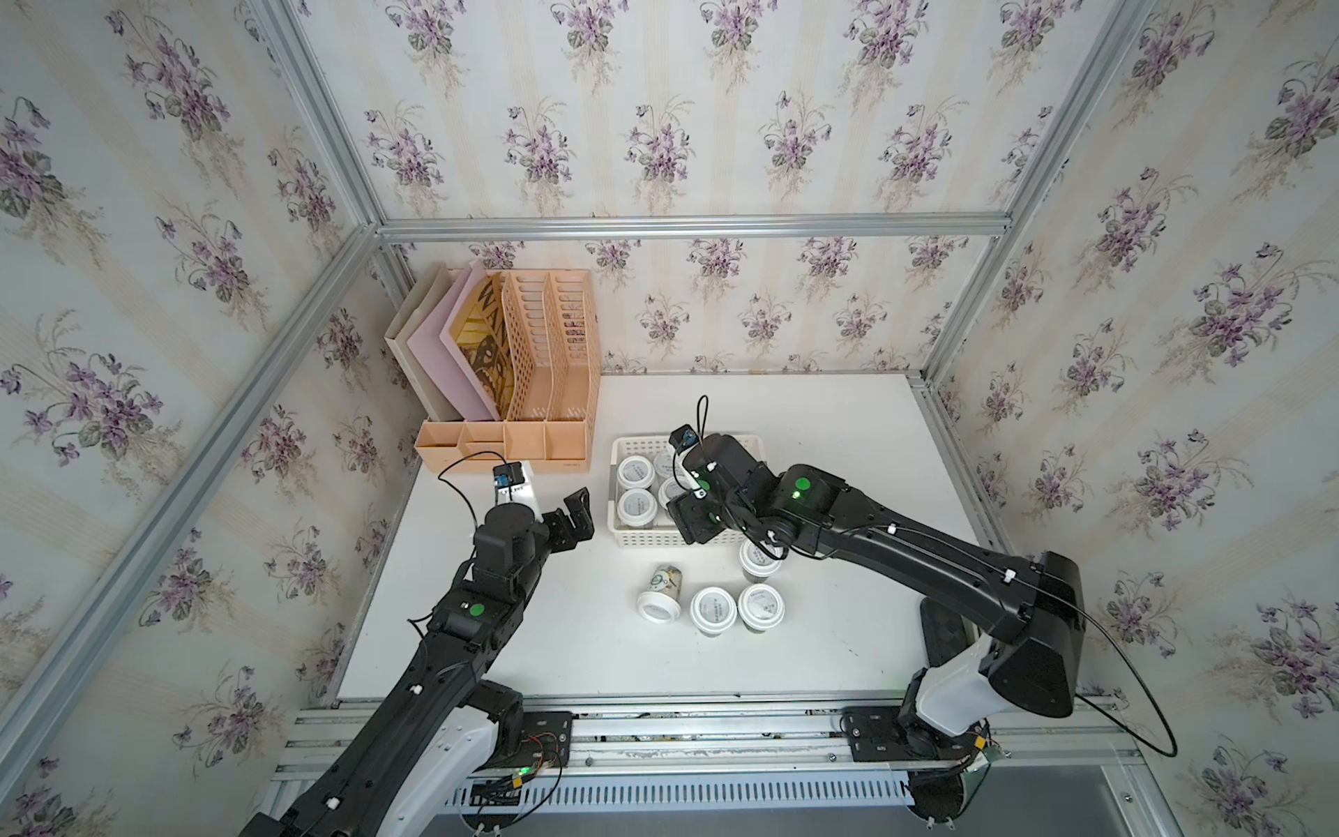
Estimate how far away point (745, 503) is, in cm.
55.0
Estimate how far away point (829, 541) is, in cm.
49.1
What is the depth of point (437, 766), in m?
0.55
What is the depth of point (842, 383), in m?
1.24
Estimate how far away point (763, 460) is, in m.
0.98
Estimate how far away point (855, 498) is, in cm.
51.0
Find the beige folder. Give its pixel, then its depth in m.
(432, 396), 0.963 m
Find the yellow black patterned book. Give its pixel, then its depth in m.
(493, 371), 1.033 m
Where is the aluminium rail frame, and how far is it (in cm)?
(647, 757), 73.5 cm
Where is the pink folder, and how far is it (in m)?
(450, 373), 0.936 m
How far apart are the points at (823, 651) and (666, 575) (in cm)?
28.5
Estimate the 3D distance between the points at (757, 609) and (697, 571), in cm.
13.7
